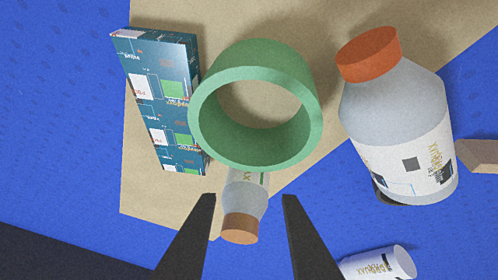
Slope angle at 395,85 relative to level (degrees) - 34 deg
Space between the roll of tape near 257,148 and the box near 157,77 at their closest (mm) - 4 mm
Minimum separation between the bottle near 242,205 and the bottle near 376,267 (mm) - 291 mm
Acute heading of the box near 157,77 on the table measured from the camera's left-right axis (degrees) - 86 deg
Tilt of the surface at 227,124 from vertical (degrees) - 0 deg
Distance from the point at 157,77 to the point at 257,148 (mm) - 98 mm
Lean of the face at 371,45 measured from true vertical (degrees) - 0 deg
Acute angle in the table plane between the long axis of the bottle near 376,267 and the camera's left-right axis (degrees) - 61 deg
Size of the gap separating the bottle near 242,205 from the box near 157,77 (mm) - 29 mm
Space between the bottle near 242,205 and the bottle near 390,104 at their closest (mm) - 76 mm
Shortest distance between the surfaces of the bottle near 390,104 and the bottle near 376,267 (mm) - 232 mm
